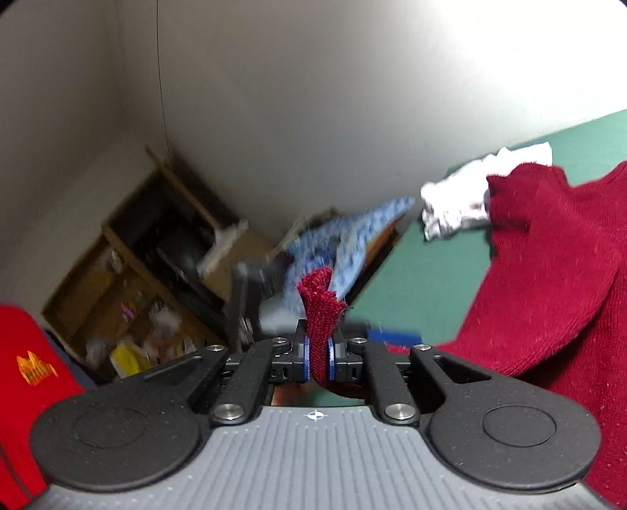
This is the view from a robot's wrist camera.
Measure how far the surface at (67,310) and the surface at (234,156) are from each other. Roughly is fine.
2.5m
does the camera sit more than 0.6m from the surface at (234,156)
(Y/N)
Y
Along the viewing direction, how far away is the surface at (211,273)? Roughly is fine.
1.3m
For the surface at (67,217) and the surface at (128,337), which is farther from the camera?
The surface at (128,337)
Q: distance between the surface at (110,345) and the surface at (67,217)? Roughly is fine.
1.3m
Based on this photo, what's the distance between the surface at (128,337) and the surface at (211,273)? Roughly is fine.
1.9m
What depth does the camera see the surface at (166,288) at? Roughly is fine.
2.5m
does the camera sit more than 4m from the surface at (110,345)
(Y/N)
N
